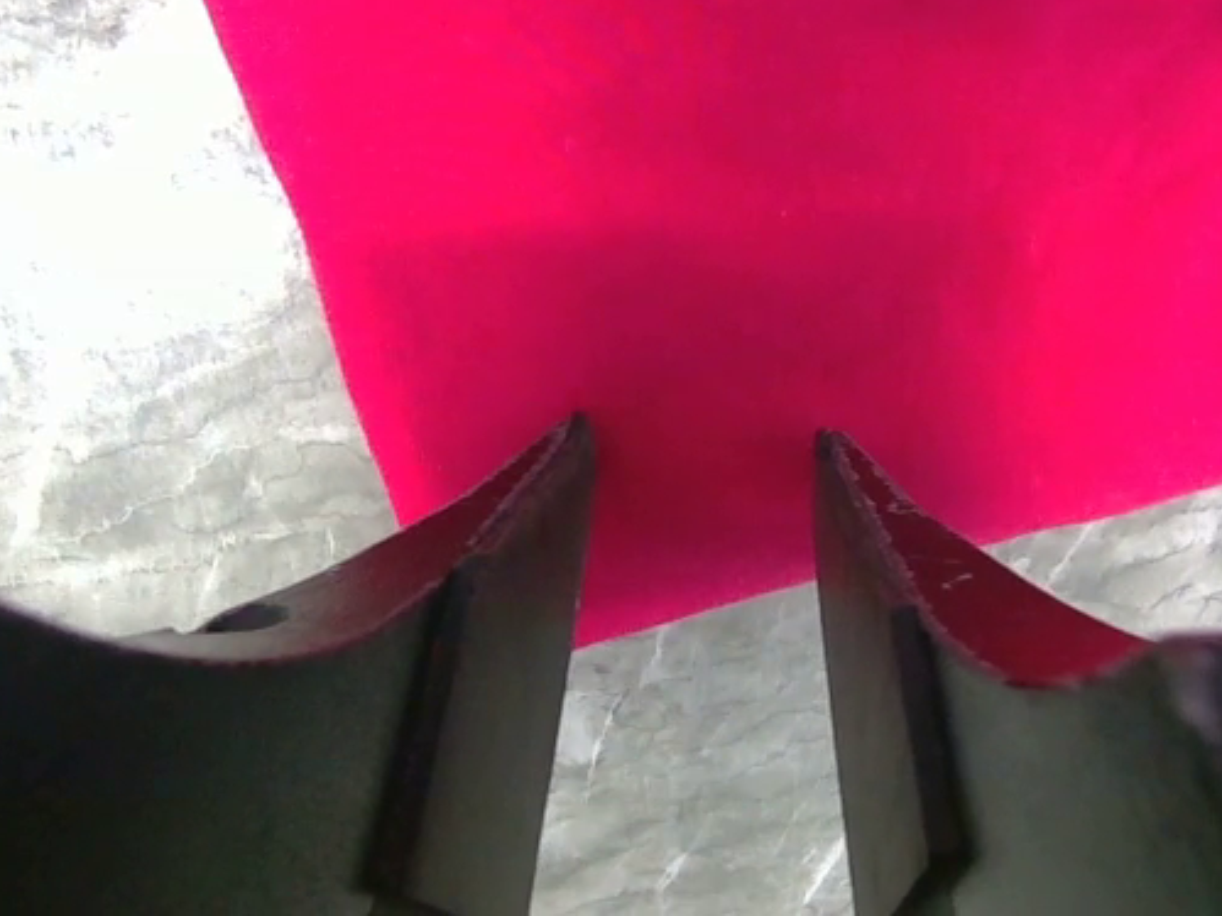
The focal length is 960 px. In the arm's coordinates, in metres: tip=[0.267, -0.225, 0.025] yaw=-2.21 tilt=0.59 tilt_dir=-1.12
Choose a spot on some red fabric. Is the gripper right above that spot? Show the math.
Red fabric: at (1022, 113)
Where the gripper would land: (688, 427)
Gap right in the image ≈ 0.052 m
Gap up in the image ≈ 0.050 m
Image right, in the arm's axes = (cos(yaw), sin(yaw)) = (cos(-2.21), sin(-2.21)) = (-0.597, -0.803)
Image up, in the arm's axes = (-sin(yaw), cos(yaw)) = (0.803, -0.597)
Move = gap right · image right + gap up · image up = 0.052 · (-0.597, -0.803) + 0.050 · (0.803, -0.597) = (0.009, -0.072) m
Target = tip + move = (0.267, -0.225) + (0.009, -0.072) = (0.276, -0.297) m
Distance to move = √(0.009² + (-0.072)²) = 0.073 m
Lined up (within 0.02 m)? 0.073 ≥ 0.02, so no
